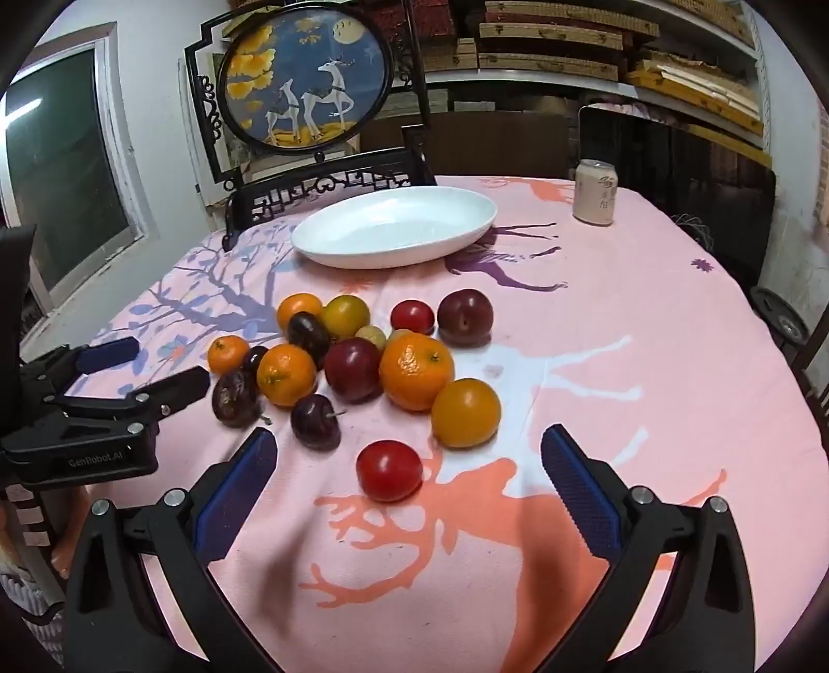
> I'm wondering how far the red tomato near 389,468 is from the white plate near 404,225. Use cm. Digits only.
34.6
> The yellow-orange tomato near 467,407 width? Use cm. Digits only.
3.6
